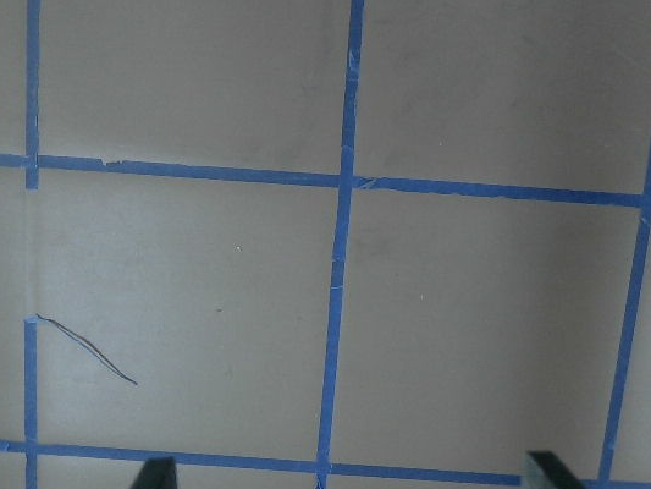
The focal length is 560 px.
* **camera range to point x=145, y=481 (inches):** 5.0
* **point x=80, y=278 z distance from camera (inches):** 17.7
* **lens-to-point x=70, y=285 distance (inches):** 17.7
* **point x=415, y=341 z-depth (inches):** 18.2
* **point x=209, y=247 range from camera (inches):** 17.7
